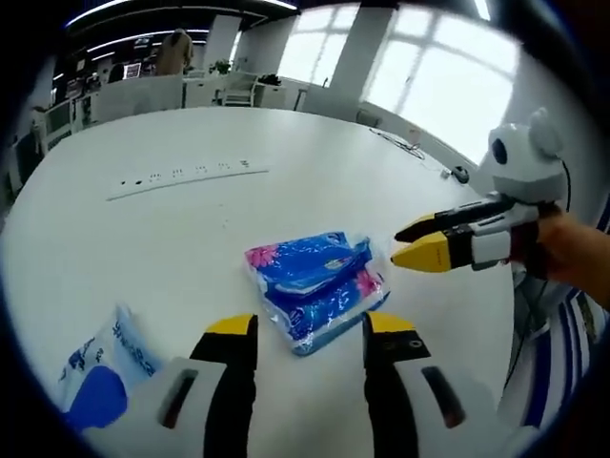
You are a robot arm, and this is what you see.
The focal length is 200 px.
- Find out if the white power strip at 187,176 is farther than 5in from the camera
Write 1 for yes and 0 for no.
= 1
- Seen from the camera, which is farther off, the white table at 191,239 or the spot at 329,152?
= spot at 329,152
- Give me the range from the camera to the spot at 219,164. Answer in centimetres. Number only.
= 32.2
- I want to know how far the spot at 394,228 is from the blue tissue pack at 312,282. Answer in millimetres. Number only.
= 221
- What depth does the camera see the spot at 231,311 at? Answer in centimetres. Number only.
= 15.4
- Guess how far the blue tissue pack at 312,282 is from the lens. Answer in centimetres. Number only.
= 17.0
